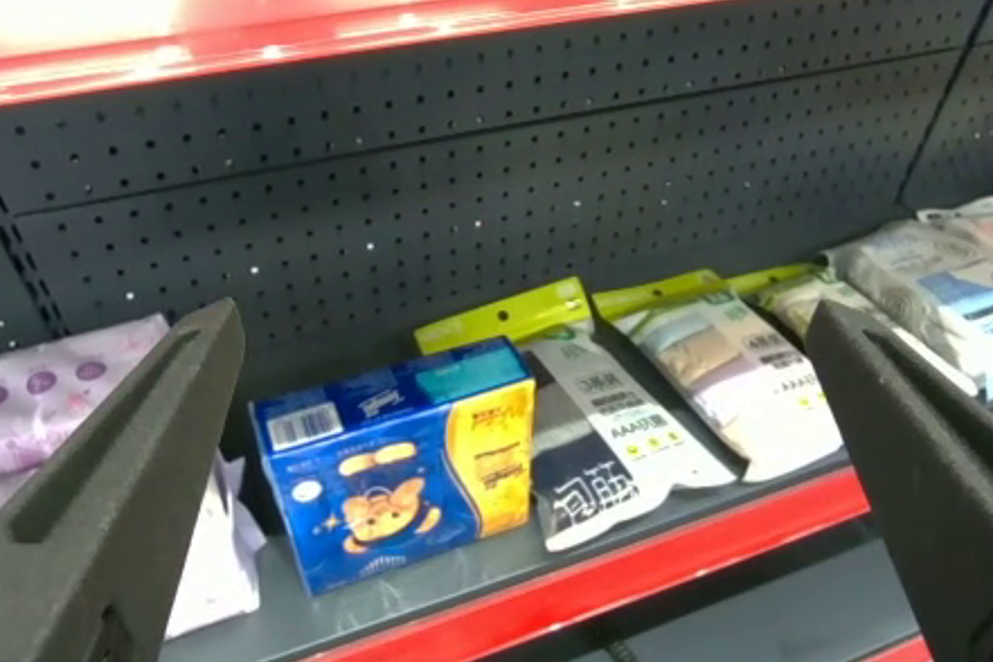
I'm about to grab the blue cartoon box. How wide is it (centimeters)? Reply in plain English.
I'd say 16 centimeters.
